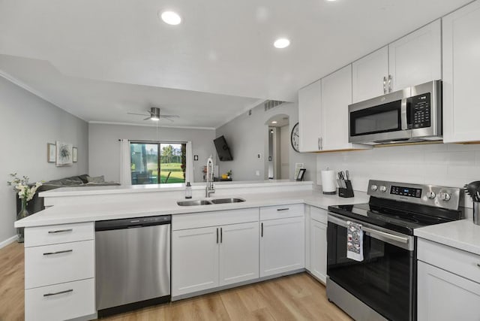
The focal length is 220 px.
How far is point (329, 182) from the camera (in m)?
2.667
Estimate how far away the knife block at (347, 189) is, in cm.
244.7
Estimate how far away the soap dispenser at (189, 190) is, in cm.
249.2
